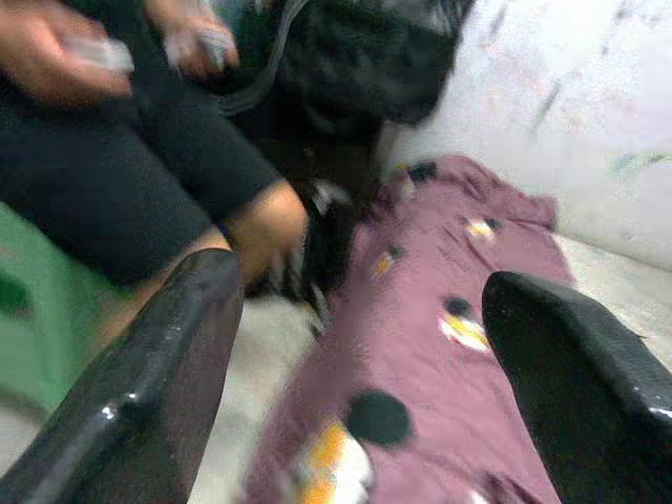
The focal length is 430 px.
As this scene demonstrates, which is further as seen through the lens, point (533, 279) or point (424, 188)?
point (424, 188)

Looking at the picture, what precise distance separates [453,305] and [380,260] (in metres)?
0.233

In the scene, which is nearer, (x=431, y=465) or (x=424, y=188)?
(x=431, y=465)

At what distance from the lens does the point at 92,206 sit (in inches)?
20.35

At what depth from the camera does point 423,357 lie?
0.672 meters

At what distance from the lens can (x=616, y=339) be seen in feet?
0.215

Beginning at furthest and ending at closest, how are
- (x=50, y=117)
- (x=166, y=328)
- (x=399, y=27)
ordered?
(x=399, y=27) → (x=50, y=117) → (x=166, y=328)

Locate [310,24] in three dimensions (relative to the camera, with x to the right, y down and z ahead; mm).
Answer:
(-63, -484, 913)

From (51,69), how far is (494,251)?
90.4 centimetres

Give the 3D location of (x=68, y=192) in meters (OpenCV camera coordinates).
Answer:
(-0.326, -0.069, 0.512)

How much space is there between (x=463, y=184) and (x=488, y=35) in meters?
0.419

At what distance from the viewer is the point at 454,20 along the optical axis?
108.8 centimetres

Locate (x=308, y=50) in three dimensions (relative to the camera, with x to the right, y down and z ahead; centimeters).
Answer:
(-6.9, -43.8, 93.6)

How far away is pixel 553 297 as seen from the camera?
0.077 meters

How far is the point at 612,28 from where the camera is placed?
1121 millimetres

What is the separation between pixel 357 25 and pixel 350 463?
826 millimetres

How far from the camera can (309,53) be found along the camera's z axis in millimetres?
938

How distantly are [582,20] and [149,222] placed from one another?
1.212 m

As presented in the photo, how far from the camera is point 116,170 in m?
0.526

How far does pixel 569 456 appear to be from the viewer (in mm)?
70

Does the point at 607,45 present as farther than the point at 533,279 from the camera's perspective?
Yes

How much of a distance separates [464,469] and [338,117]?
770mm

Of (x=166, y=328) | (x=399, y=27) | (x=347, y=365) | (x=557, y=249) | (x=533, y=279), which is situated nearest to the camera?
(x=166, y=328)
